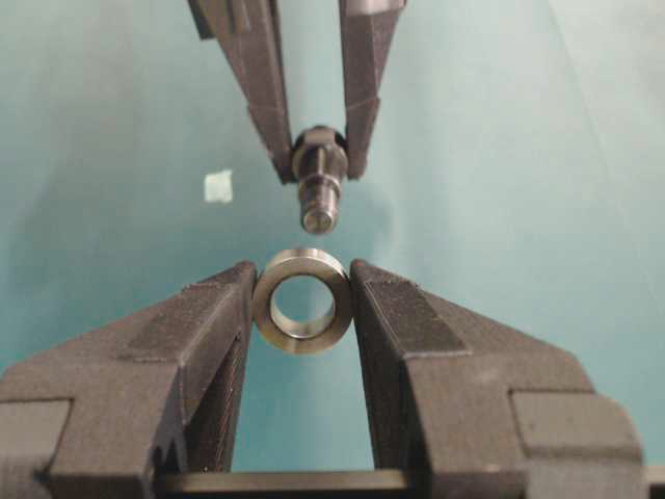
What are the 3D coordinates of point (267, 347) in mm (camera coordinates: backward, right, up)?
(-253, -20, -39)

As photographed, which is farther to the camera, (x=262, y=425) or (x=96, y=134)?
(x=96, y=134)

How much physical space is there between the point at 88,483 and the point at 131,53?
288 mm

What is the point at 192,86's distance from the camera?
0.311 m

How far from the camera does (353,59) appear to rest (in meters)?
0.151

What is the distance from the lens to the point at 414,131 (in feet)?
1.001

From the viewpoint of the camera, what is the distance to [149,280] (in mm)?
262

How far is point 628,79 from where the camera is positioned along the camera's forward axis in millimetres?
330

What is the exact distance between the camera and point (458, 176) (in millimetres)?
294

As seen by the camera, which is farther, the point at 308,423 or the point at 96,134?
the point at 96,134

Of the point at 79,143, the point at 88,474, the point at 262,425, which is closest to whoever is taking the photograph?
the point at 88,474

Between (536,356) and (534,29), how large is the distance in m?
0.303

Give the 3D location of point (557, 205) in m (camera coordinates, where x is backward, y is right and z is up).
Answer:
(-0.290, 0.104, 0.017)

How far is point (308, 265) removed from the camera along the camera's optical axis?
15.4 centimetres

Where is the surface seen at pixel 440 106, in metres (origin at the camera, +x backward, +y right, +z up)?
(-0.313, 0.057, 0.066)

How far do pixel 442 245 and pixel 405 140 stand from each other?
5.5cm

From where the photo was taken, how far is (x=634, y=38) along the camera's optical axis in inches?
13.64

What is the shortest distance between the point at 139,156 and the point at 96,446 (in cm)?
23.7

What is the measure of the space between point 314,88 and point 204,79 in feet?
0.172

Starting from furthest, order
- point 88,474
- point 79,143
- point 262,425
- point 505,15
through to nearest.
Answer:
point 505,15 → point 79,143 → point 262,425 → point 88,474

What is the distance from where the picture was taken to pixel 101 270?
263 mm

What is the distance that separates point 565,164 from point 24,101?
24.9 centimetres

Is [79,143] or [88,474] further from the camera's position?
[79,143]
